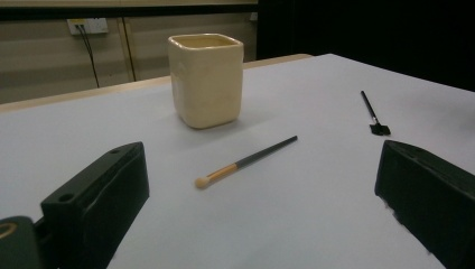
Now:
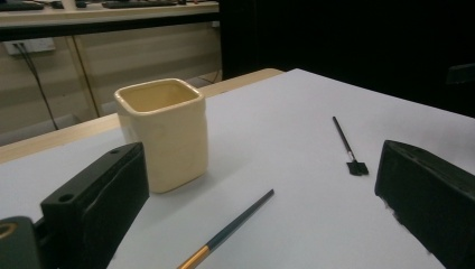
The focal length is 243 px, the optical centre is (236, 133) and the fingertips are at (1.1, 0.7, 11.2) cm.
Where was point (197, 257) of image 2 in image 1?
[226, 171]
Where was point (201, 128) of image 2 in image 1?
[237, 75]
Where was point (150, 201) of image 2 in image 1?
[186, 133]
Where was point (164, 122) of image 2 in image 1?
[208, 60]
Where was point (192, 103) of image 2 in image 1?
[233, 47]
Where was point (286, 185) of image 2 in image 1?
[308, 135]
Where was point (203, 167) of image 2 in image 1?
[235, 113]
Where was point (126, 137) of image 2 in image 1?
[173, 81]
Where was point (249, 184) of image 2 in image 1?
[275, 131]
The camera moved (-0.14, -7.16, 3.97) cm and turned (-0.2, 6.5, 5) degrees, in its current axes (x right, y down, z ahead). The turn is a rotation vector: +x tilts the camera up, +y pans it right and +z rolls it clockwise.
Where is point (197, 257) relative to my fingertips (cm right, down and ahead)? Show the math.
In image 1: (226, 171)
Lens distortion: small
Without the rotation = (226, 171) rotated by (0.2, -6.5, -5) degrees = (202, 172)
Parallax in y = 172 - 257 = -85 px
Pixels from centre = 172 - 133 = 39 px
Depth = (focal length * move down - pixels from centre * move ahead) / parallax = (243 * (-7.16) - 39 * 3.97) / (-85) = (-1739.88 - 154.83) / (-85) = -1894.71 / (-85) = 22.3 cm
Right of the camera = (x - centre x) * depth / focal length = (197 - 236) * 22.3 / 243 = -3.6 cm
Down from the camera = (y - centre y) * depth / focal length = (257 - 133) * 22.3 / 243 = 11.4 cm
Offset = (right, down, depth) - fingertips = (-3.6, 11.4, 22.3) - (1.1, 0.7, 11.2) = (-4.7, 10.7, 11.1) cm
Is that point where the fingertips would close? no
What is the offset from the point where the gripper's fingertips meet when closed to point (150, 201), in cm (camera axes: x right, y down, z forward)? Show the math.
In image 1: (186, 133)
Lens distortion: small
Without the rotation = (186, 133) rotated by (0.2, -6.5, -5) degrees = (157, 138)
Parallax in y = 138 - 201 = -63 px
Pixels from centre = 138 - 133 = 5 px
Depth = (focal length * move down - pixels from centre * move ahead) / parallax = (243 * (-7.16) - 5 * 3.97) / (-63) = (-1739.88 - 19.85) / (-63) = -1759.73 / (-63) = 27.9 cm
Right of the camera = (x - centre x) * depth / focal length = (150 - 236) * 27.9 / 243 = -9.9 cm
Down from the camera = (y - centre y) * depth / focal length = (201 - 133) * 27.9 / 243 = 7.8 cm
Offset = (right, down, depth) - fingertips = (-9.9, 7.8, 27.9) - (1.1, 0.7, 11.2) = (-11.0, 7.1, 16.7) cm
Is that point where the fingertips would close? no
